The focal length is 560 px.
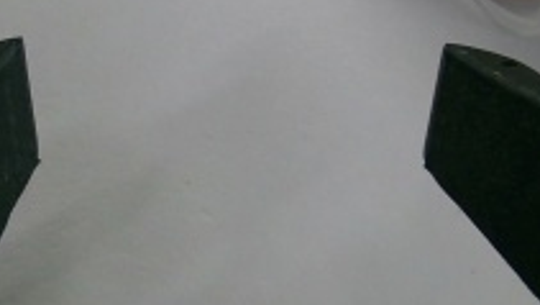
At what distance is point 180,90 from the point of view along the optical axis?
0.162m

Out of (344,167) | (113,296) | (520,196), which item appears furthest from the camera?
(344,167)

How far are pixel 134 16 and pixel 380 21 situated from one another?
0.088 m

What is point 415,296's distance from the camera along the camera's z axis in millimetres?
164

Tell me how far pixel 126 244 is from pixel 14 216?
0.095ft

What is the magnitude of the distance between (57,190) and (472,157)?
0.097 meters

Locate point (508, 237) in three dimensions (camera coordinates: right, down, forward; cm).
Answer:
(3.7, 1.3, 9.6)

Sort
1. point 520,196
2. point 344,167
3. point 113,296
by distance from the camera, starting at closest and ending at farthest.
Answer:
point 520,196
point 113,296
point 344,167

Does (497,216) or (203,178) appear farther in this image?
(203,178)

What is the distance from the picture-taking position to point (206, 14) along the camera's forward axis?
0.176m

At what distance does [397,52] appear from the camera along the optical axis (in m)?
0.197

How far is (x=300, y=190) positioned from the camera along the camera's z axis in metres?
0.164

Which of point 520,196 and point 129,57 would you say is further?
point 129,57

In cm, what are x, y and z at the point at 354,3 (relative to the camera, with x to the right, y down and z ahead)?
(3.0, -5.3, 20.0)

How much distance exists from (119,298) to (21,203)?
3.4 centimetres

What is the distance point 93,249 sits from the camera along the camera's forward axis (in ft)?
0.448

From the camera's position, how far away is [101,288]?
13.4 centimetres

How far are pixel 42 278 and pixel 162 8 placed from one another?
8.9 centimetres

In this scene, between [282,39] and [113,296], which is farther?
[282,39]

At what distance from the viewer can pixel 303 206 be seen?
0.162 meters

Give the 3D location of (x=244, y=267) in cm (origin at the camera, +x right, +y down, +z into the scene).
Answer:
(-0.7, 3.0, 14.9)

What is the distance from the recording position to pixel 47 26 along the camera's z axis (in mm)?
154
